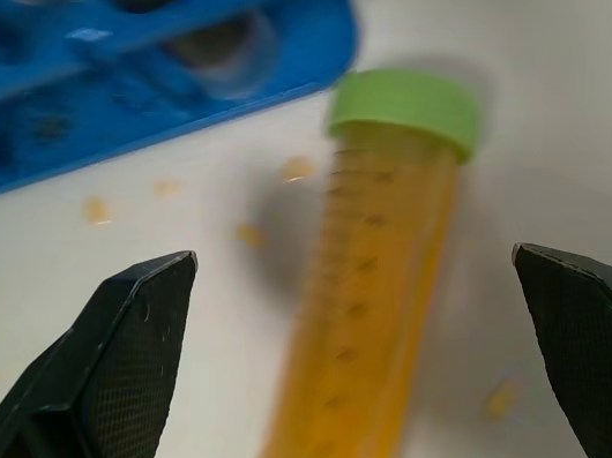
Judging from the image, how far is the blue rack located at (x=125, y=50) from the spot at pixel (x=455, y=187)? (Unit: millimeters) 87
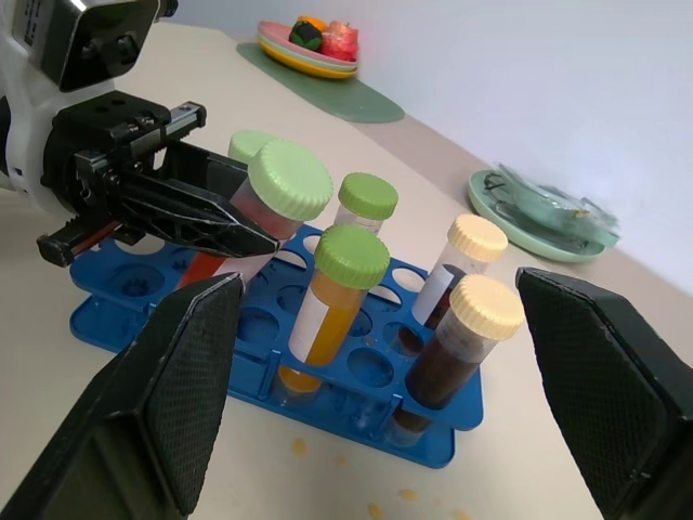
Judging from the image, how far is the spot at pixel (x=61, y=92) from the yellow-orange tube located at (x=330, y=293)? (Unit: millimeters) 139
